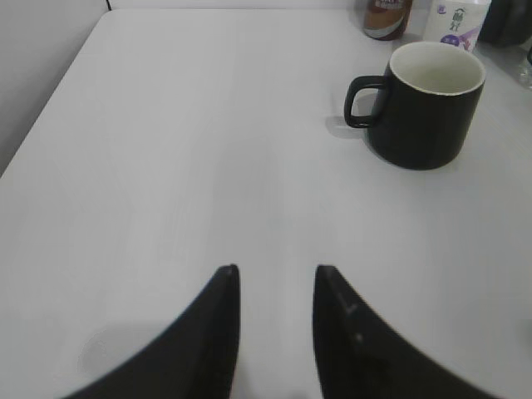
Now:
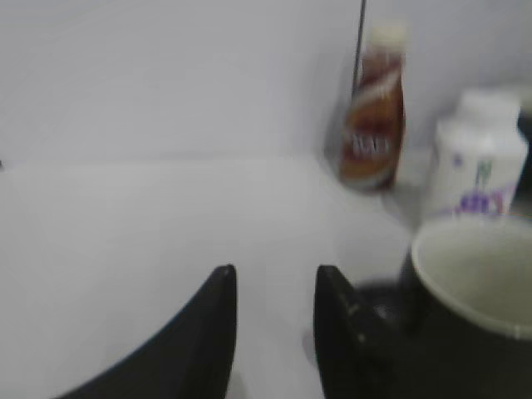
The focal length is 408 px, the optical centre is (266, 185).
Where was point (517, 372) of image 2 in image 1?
[430, 110]
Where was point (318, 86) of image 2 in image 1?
out of view
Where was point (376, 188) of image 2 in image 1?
[389, 36]
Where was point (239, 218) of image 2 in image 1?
[288, 55]
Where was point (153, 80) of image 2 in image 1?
out of view
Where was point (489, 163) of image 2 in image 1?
[462, 10]
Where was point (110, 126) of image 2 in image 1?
out of view
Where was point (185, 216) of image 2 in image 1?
[250, 52]
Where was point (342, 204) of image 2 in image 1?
[363, 47]
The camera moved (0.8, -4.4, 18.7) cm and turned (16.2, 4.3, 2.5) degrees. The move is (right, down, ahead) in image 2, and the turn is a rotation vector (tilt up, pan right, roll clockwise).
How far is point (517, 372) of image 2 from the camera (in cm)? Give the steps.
In image 1: (430, 110)
Lens distortion: small
Without the rotation = (430, 110) rotated by (-16.2, -4.3, -2.5) degrees = (393, 221)
Shift in y = 221 − 372 = -151 px
Pixels from centre = 221 − 185 = 36 px
Depth = (focal length × move down − pixels from centre × move ahead) ÷ shift = (408 × (-4.4) − 36 × 18.7) ÷ (-151) = (-1795.2 − 673.2) ÷ (-151) = -2468.4 ÷ (-151) = 16.3 cm
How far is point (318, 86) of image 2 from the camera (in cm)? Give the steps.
In image 1: out of view, so can't triangulate
Depth by eye ≈ 43.7 cm
